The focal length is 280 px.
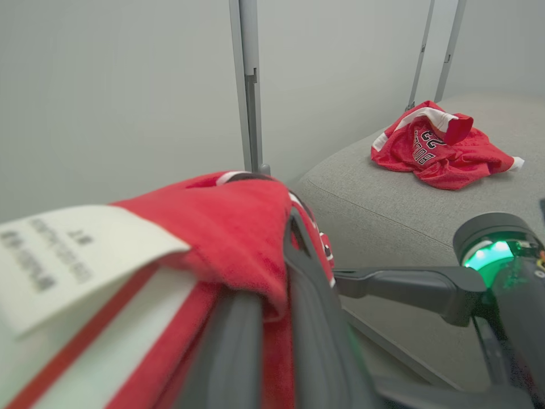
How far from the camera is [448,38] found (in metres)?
1.200

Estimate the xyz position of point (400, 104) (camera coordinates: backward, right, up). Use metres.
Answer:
(-1.344, 0.634, 0.496)

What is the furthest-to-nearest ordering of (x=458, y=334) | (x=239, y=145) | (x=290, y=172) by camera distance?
(x=290, y=172) → (x=239, y=145) → (x=458, y=334)

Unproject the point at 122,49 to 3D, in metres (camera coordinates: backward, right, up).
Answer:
(-0.439, -0.242, 0.250)

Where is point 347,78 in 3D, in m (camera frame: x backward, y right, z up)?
(-0.932, 0.254, 0.432)

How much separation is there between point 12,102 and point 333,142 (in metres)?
0.882

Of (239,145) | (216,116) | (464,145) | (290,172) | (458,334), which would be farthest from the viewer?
(290,172)

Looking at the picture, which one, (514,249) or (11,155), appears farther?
(11,155)

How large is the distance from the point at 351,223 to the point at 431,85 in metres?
1.279

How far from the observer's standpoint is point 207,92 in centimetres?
57.9

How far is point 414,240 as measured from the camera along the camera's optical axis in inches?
15.42

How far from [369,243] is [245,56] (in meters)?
0.485

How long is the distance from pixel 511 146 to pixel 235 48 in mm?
602

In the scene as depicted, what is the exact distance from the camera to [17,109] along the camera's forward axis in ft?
1.237

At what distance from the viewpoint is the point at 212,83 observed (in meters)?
0.578

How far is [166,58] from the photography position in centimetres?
49.3

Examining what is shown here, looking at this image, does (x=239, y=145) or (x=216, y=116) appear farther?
(x=239, y=145)

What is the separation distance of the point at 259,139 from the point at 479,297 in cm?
67.6

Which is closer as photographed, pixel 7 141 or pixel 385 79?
pixel 7 141

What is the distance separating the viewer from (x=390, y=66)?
1.118m

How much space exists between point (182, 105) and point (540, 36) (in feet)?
4.298

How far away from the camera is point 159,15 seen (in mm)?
458

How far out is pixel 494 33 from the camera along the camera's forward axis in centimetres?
105.1
